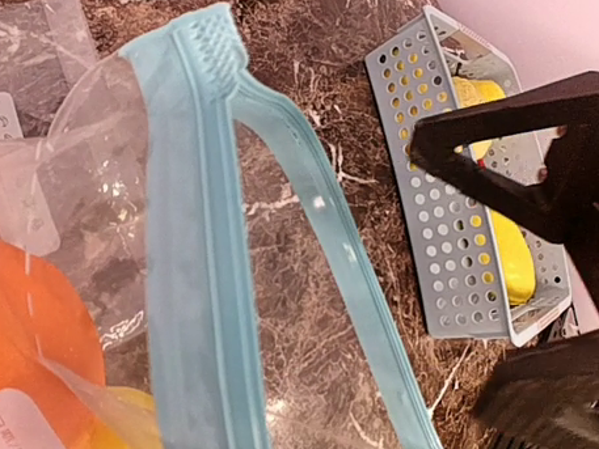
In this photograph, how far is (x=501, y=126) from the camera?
0.427 feet

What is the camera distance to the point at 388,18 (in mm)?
470

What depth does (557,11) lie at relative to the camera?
0.55m

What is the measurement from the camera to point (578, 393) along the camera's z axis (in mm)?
61

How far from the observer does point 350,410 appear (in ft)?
0.97

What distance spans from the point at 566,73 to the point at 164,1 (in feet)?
1.94

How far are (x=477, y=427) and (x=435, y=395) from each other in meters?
0.09

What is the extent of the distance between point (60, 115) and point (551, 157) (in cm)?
23.1

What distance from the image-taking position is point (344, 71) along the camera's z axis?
38.4 centimetres

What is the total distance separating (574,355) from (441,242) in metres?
0.30

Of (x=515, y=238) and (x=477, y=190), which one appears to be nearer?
(x=477, y=190)

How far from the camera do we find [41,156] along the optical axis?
0.20 m

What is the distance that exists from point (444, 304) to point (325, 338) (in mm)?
119

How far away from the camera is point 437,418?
1.192 ft

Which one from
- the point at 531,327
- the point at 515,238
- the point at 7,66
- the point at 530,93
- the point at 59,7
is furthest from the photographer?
the point at 515,238

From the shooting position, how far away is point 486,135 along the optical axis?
0.13 metres

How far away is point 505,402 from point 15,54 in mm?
260

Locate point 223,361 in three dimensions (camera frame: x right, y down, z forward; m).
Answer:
(-0.013, 0.023, 0.071)

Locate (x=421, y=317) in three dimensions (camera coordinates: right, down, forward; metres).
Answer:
(0.106, 0.080, 0.374)

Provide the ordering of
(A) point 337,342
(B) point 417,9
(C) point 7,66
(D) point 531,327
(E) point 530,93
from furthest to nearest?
(B) point 417,9 > (D) point 531,327 > (A) point 337,342 > (C) point 7,66 > (E) point 530,93

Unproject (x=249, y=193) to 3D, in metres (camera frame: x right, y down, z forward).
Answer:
(-0.032, -0.020, 0.284)

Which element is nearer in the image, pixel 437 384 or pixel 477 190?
pixel 477 190

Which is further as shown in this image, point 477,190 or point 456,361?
point 456,361
